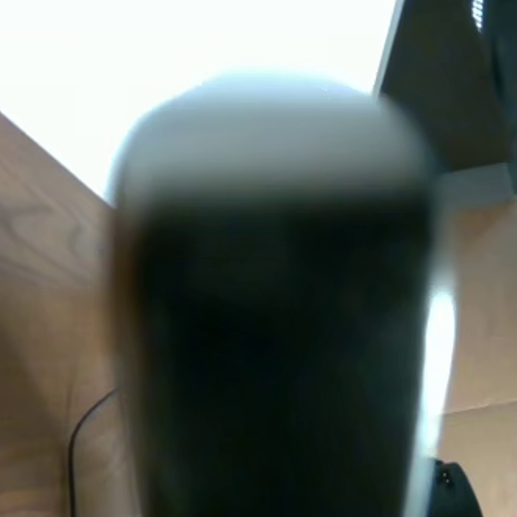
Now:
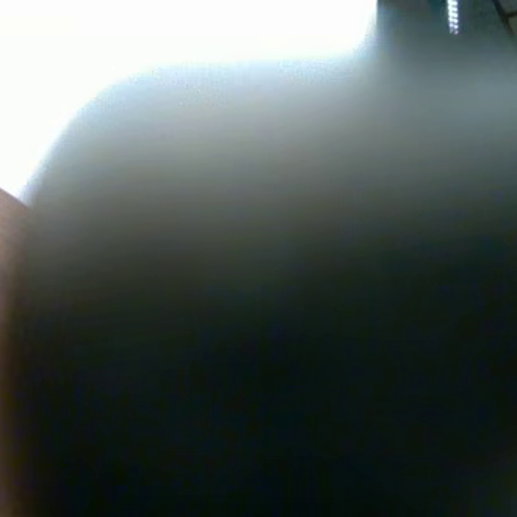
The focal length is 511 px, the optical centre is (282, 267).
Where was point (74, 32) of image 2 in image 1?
out of view
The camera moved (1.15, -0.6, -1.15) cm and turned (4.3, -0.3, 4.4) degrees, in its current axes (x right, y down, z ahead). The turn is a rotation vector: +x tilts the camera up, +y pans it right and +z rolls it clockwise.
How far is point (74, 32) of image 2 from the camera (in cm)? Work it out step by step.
In image 1: out of view, so can't triangulate
Estimated depth ≈ 34.7 cm
